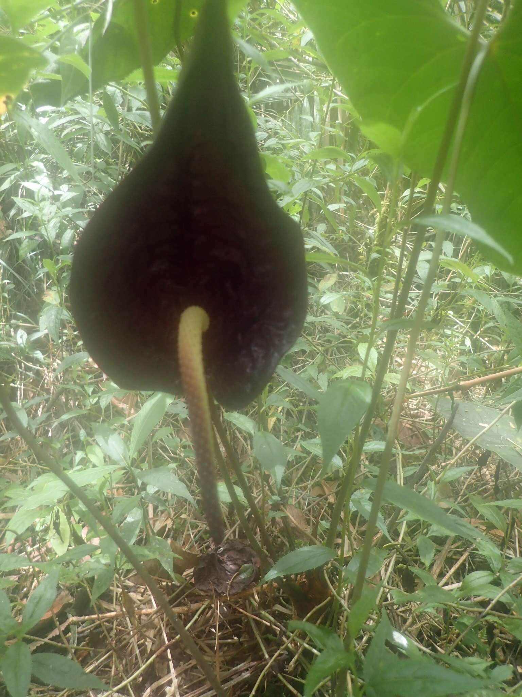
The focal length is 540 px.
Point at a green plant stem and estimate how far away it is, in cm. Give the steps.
Pixel: (242, 482)
Opposite edges: (210, 405), (274, 559)
Size in the image = √((274 - 210)² + (559 - 405)²) = 167 px
Real size ≈ 16.9 cm
Distance from the camera = focal length · real size / size in the image = 540 · 16.9 / 167 = 54.6 cm
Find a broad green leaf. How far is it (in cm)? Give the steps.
Pixel: (427, 510)
Opposite edges: (365, 480), (486, 539)
Size in the image = √((486 - 365)² + (539 - 480)²) = 135 px
Real size ≈ 10.7 cm
Distance from the camera = focal length · real size / size in the image = 540 · 10.7 / 135 = 42.8 cm
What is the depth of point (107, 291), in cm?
34.1
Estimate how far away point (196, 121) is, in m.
0.300
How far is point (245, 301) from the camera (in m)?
0.361
